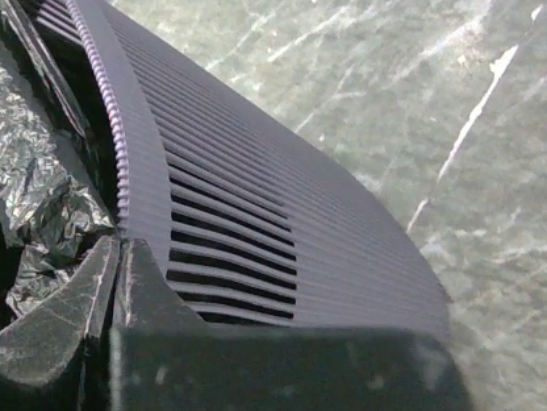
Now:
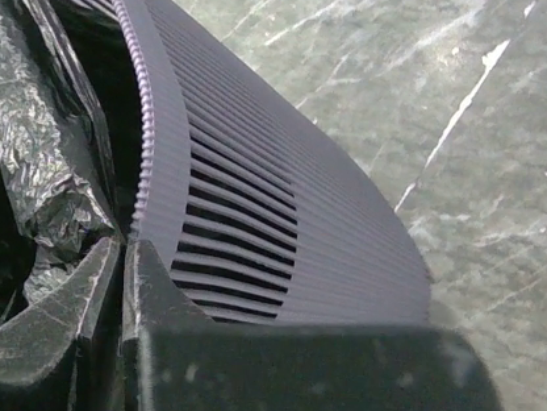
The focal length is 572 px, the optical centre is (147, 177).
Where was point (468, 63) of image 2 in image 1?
[476, 72]
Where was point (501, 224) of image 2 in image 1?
[520, 239]
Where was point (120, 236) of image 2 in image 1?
moved
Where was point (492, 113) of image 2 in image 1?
[504, 123]
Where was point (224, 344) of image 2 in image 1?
on the gripper
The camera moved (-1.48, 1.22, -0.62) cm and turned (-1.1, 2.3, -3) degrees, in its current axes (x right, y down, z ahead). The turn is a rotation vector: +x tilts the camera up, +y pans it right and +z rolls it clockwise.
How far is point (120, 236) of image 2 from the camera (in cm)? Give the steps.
Match in image 1: it moved, so can't triangulate
Depth ≈ 15.2 cm
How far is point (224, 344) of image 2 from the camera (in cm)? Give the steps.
Match in image 1: it moves with the camera, so can't triangulate
Depth ≈ 3.3 cm
